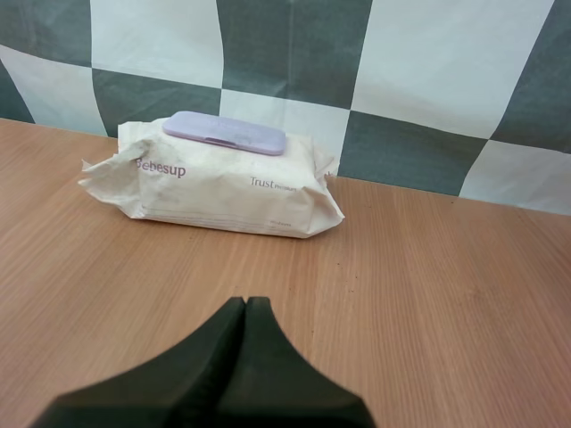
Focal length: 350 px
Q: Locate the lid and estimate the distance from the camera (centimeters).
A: (224, 132), 31.1 cm
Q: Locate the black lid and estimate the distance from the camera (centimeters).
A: I can't tell, because I don't see any black lid.
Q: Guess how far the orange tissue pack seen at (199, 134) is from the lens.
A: There isn't an orange tissue pack in this view.
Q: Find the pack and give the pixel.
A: (219, 188)
